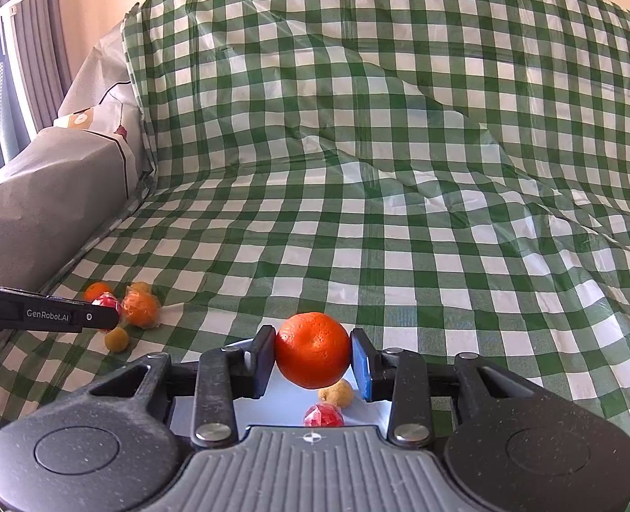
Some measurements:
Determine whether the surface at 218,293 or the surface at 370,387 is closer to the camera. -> In the depth comparison of the surface at 218,293 and the surface at 370,387, the closer one is the surface at 370,387.
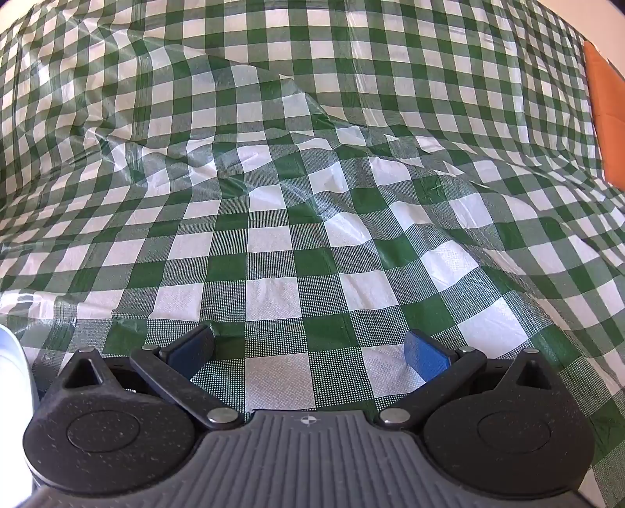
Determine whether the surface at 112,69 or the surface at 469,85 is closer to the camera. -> In the depth comparison of the surface at 112,69 and the surface at 469,85, the closer one is the surface at 112,69.
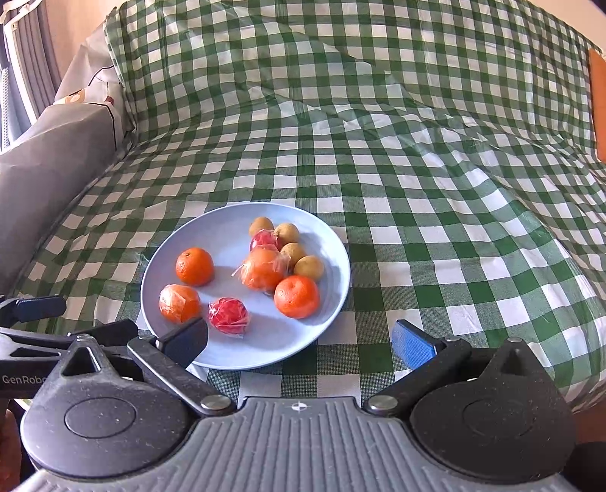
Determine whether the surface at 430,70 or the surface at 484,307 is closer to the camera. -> In the depth comparison of the surface at 430,70 and the surface at 484,307, the closer one is the surface at 484,307.
